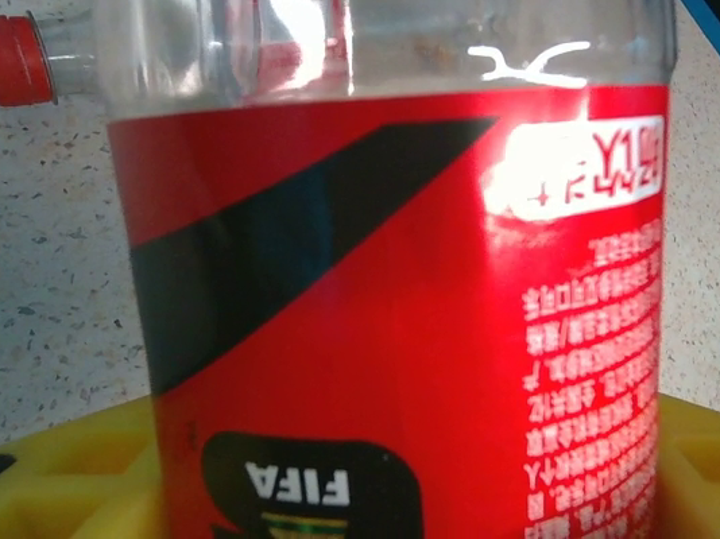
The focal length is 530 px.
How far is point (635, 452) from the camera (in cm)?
5.6
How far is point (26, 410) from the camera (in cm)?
17.3
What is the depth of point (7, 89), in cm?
17.3
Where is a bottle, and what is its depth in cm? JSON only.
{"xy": [395, 223], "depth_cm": 4.4}
